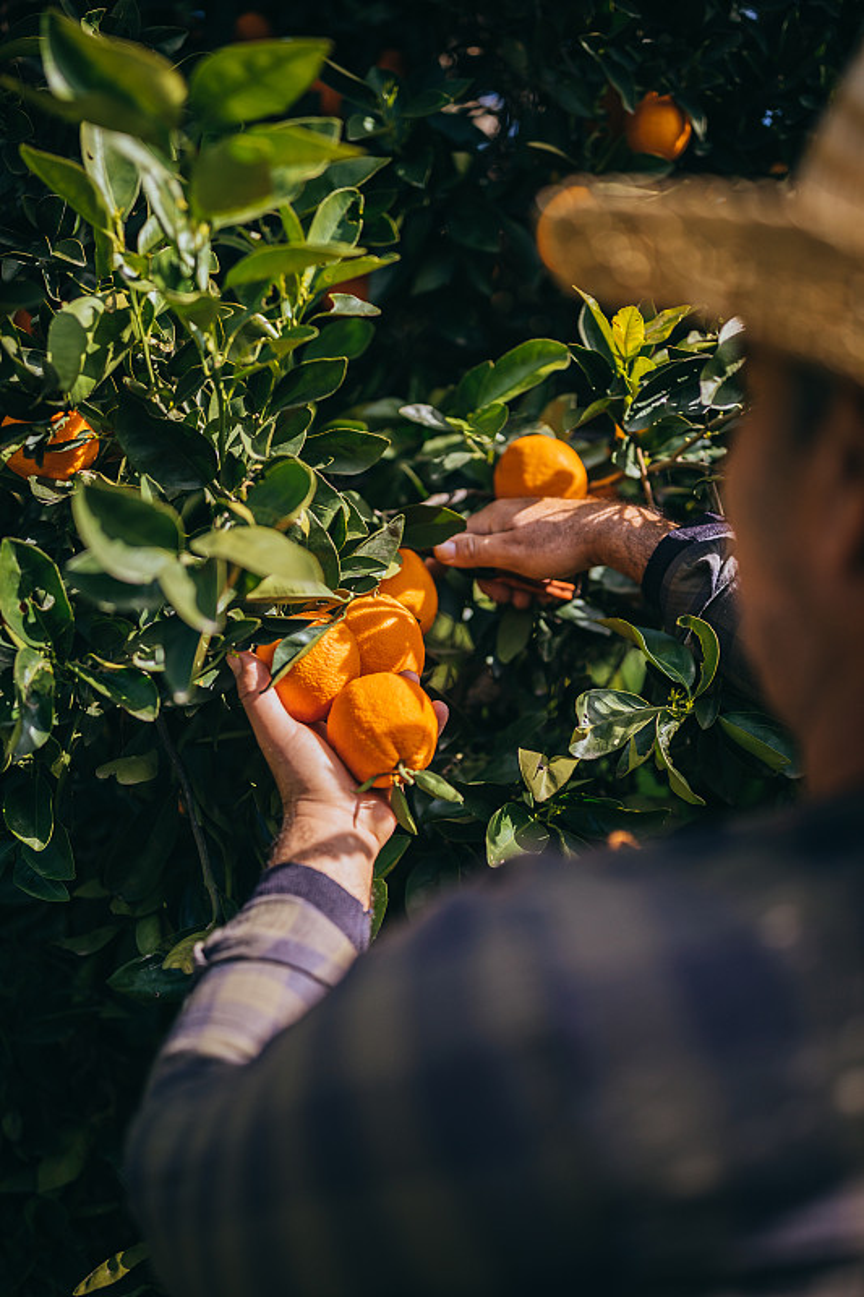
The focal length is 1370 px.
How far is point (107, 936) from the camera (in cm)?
111.3
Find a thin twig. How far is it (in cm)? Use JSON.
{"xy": [192, 816], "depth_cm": 100.3}
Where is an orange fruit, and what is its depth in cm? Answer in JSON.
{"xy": [383, 727], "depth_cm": 91.8}
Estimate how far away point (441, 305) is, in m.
1.264
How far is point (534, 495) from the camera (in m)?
1.096
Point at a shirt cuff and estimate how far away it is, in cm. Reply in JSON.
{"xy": [320, 898], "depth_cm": 83.9}
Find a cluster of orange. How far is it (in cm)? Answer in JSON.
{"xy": [370, 678], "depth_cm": 94.3}
